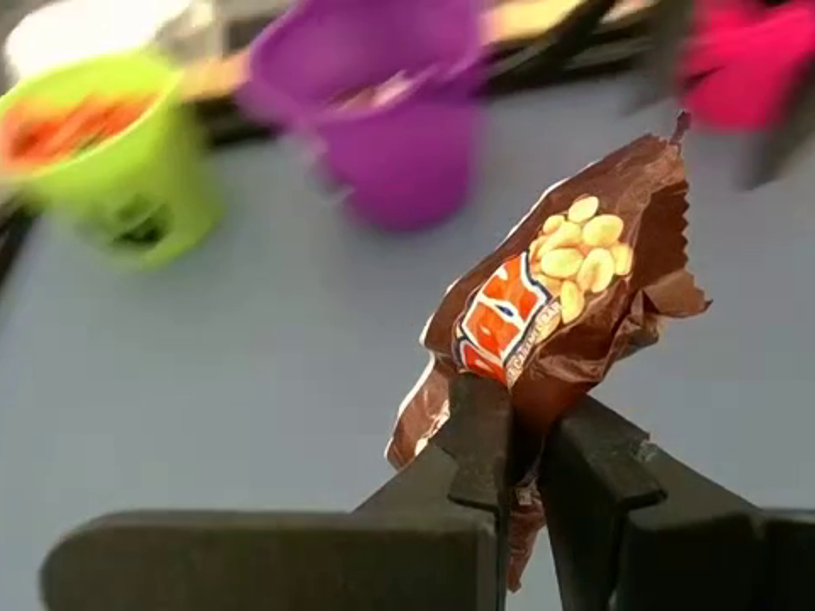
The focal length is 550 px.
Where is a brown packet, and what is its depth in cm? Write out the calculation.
Pixel: (556, 308)
Edges: (503, 244), (605, 373)
Span in pixels = √((605 - 503)² + (373 - 244)²) = 164 px
Physical span ≈ 2.9 cm
Distance = focal length × physical span / span in pixels = 550 × 2.9 / 164 = 9.7 cm
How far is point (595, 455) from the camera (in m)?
0.071
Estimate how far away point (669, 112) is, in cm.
47.5
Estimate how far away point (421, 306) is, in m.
0.390
